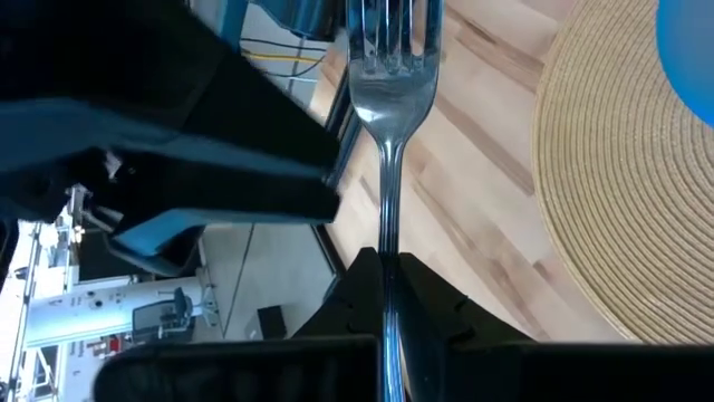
quick check: pixel (552, 202) or the metal fork near (388, 101) closer to cam?
the metal fork near (388, 101)
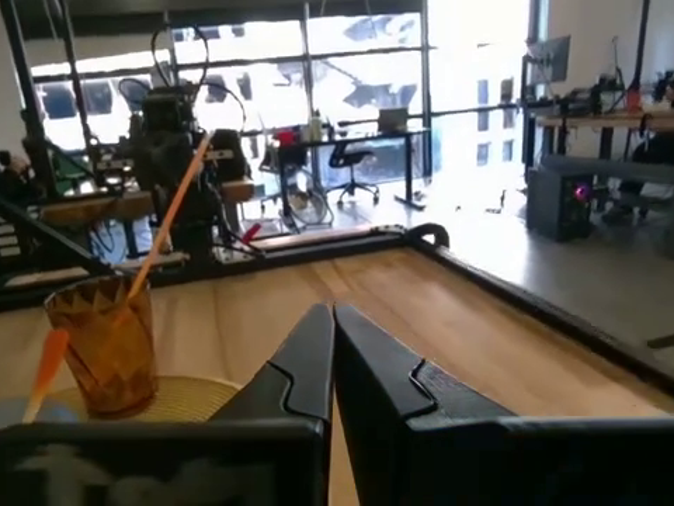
quick check: the cup near (106, 345) or pixel (531, 68) closer to cam?
the cup near (106, 345)
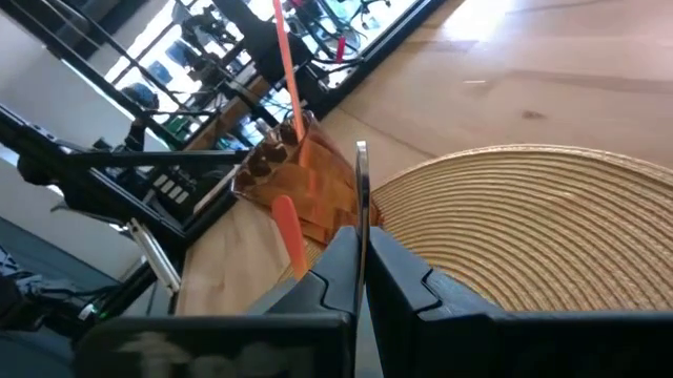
quick check: pixel (583, 74) or pixel (79, 177) closer to cam?
pixel (583, 74)
